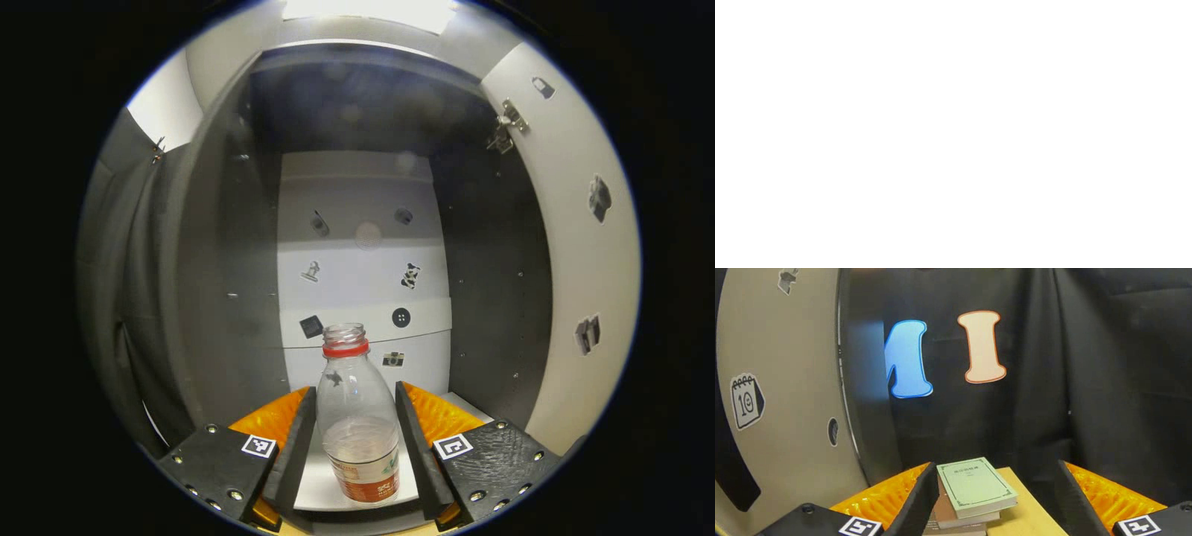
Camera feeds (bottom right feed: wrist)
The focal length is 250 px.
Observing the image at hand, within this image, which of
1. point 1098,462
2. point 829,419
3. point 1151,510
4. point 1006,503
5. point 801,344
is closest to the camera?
point 1151,510

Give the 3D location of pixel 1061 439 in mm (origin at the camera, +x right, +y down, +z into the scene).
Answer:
(423, 184, 892)

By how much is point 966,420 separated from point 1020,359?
0.325 meters

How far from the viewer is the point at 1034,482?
0.975m

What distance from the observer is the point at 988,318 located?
79.7 cm

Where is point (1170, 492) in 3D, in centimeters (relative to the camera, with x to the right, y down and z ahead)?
(64.8, 37.3, 48.2)

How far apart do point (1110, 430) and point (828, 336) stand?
31.73 inches

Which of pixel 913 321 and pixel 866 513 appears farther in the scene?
pixel 913 321

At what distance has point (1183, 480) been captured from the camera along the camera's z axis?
44.3 cm

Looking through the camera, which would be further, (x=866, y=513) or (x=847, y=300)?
(x=847, y=300)

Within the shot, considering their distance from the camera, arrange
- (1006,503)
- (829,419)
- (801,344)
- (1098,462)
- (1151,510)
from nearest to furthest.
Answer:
(1151,510)
(801,344)
(829,419)
(1006,503)
(1098,462)

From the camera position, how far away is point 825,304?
0.884ft

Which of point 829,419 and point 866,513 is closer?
point 866,513

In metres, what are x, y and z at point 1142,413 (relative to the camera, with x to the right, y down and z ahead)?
(0.553, 0.062, 0.558)

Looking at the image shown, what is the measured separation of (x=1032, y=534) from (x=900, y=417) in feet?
1.874

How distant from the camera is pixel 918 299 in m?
0.743

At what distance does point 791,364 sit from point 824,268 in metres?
0.154

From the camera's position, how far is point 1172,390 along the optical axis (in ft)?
1.519

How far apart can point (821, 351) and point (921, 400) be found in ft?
1.785

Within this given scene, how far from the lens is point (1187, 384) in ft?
1.368

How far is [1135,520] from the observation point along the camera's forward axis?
6.3 cm

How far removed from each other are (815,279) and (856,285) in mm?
118

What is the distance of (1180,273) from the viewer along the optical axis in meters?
0.335
